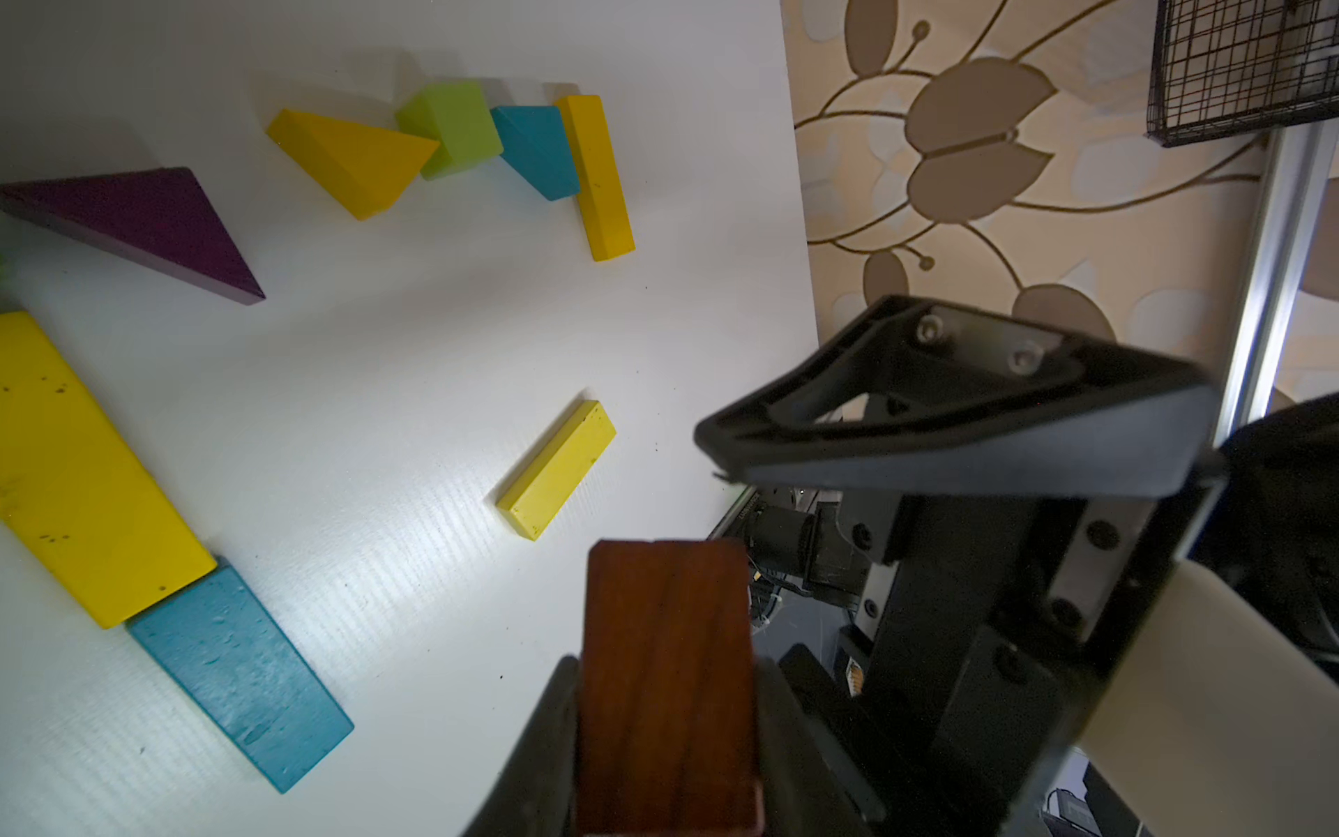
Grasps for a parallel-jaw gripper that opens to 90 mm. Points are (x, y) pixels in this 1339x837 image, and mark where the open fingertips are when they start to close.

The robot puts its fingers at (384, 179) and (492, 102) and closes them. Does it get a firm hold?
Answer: No

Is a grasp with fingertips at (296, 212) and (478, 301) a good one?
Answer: No

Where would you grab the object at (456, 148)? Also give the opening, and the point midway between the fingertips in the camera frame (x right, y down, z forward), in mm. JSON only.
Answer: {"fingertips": [[365, 95], [423, 213]], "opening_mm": 47, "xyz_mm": [-122, -109, 210]}

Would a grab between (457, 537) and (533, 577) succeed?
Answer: No

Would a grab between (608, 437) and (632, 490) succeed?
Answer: No

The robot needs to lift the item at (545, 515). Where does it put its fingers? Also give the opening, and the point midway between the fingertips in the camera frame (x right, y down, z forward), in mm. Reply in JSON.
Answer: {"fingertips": [[536, 435], [577, 493]], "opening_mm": 51, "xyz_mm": [-70, 29, 297]}

